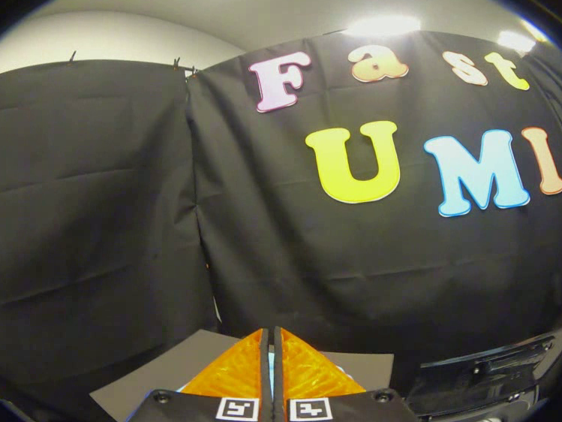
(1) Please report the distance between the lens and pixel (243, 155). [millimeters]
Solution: 950
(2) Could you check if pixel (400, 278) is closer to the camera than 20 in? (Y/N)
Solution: N
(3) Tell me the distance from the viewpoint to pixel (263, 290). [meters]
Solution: 0.919
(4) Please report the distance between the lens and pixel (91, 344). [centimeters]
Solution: 47.7
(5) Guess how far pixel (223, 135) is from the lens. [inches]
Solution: 37.8
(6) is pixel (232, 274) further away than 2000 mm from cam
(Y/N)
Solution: N
